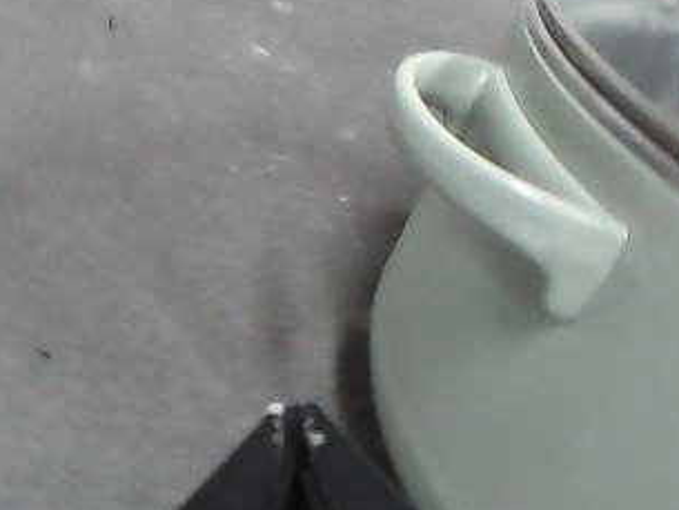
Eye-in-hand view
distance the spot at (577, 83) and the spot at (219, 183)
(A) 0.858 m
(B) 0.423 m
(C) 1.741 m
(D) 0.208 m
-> (D)
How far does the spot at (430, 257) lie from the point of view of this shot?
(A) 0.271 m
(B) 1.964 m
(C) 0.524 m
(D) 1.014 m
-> (A)
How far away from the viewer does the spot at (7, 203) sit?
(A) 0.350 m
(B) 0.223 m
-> (A)
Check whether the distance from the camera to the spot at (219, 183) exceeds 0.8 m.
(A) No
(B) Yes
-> (A)
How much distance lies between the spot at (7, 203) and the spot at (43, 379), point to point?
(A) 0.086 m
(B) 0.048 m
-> (A)
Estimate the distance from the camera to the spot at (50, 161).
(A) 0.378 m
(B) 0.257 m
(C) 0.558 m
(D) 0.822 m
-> (A)
